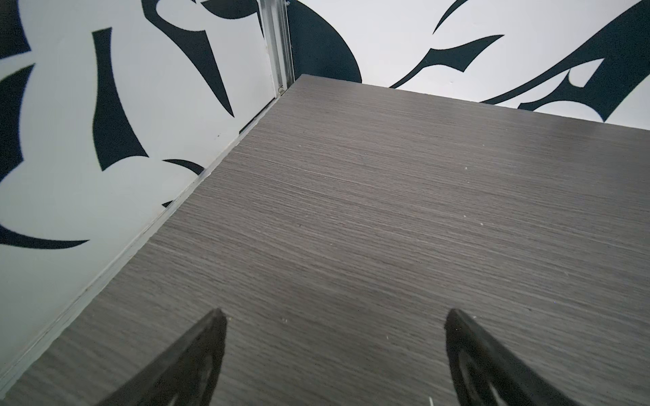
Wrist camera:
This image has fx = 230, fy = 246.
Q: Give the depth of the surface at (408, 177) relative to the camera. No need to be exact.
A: 26 cm
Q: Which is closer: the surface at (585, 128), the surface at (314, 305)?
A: the surface at (314, 305)
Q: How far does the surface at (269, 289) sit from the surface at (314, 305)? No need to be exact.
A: 4 cm
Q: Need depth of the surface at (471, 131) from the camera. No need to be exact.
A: 31 cm
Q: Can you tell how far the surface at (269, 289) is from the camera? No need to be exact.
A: 18 cm
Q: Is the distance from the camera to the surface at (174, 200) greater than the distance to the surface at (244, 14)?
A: no
